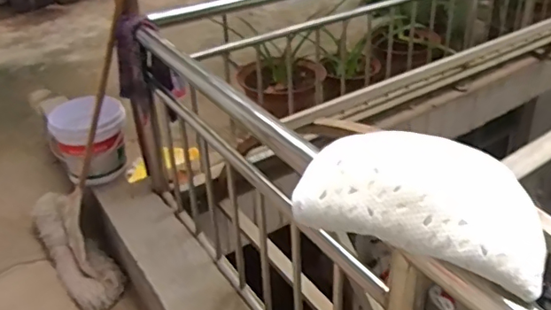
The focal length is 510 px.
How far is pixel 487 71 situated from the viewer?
101.61 inches

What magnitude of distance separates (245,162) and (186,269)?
503mm

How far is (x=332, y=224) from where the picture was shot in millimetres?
765

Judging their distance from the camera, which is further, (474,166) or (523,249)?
(474,166)

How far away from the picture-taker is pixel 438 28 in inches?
98.26

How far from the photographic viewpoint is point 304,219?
0.783 meters

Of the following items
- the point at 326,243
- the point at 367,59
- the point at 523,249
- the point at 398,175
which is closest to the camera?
the point at 523,249

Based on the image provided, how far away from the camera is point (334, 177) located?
0.781m

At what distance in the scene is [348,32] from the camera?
2.409m

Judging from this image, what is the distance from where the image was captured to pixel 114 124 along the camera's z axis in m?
1.841

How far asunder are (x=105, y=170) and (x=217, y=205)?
45.3 centimetres

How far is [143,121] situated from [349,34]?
1172 millimetres

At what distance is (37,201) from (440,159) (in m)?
1.747

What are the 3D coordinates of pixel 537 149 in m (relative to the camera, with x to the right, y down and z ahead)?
(0.479, -0.011, 0.911)

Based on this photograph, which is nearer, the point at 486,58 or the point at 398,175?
the point at 398,175

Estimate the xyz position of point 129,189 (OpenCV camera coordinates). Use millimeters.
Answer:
(-520, 117, 1910)

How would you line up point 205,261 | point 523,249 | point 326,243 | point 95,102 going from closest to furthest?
point 523,249 → point 326,243 → point 205,261 → point 95,102

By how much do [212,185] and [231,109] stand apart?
0.834 m

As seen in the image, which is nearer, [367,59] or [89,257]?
[89,257]

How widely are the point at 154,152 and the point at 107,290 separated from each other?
475 millimetres

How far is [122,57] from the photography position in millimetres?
1587

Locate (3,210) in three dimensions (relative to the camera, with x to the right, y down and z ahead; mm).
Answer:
(-1049, 206, 2097)

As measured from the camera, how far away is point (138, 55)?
1613 millimetres
